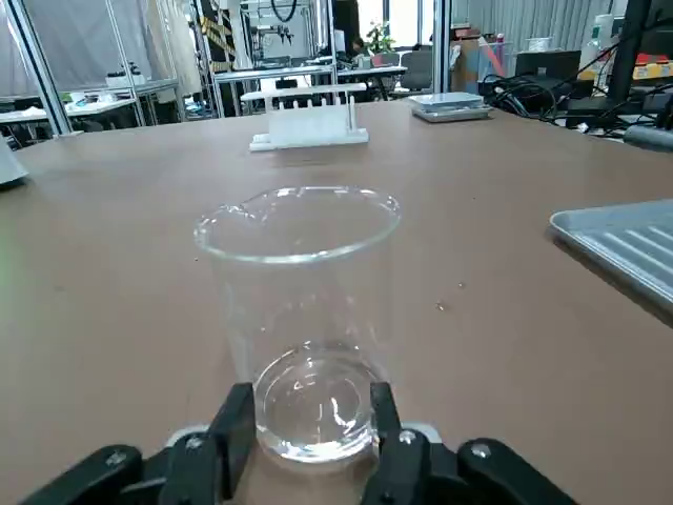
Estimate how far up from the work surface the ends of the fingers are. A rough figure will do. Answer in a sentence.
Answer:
The drop is 3 cm.
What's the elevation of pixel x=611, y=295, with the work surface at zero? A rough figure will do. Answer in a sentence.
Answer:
Its height is 0 cm.
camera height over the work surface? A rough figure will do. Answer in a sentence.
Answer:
It's 15 cm up.
